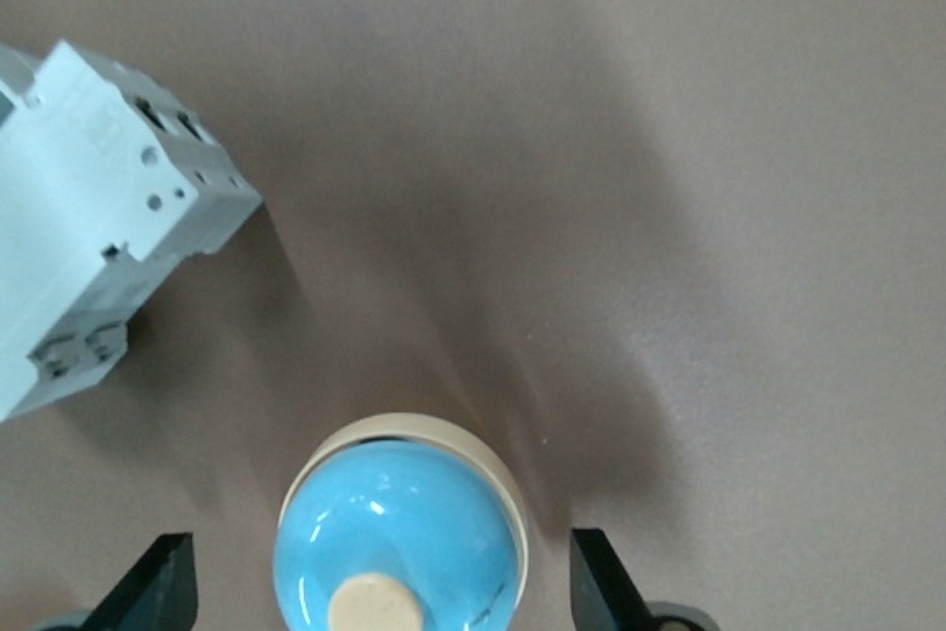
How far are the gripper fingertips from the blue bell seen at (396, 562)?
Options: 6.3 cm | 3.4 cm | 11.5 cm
3.4 cm
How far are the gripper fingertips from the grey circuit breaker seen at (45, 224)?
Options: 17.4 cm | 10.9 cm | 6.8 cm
10.9 cm
